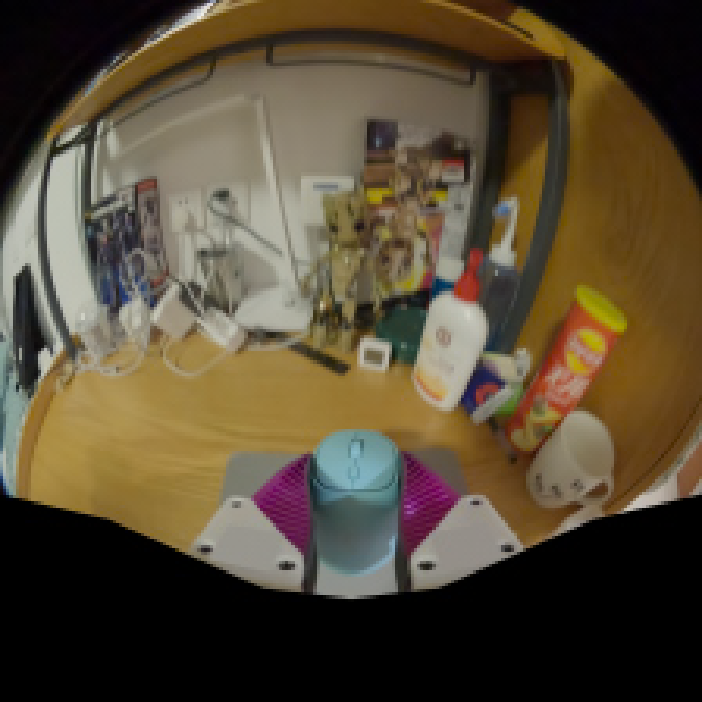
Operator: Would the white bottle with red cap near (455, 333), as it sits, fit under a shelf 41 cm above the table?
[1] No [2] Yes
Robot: 2
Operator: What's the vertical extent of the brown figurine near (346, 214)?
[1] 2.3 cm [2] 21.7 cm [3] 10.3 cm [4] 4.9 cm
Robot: 2
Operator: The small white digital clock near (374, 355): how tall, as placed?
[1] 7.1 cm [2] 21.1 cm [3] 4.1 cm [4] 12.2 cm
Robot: 3
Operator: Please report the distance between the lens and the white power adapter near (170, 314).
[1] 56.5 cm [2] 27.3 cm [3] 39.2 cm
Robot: 3
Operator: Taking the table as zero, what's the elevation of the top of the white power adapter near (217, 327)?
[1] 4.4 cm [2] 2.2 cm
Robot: 1
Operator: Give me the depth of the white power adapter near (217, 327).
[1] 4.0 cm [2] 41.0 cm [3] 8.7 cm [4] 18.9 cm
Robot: 2
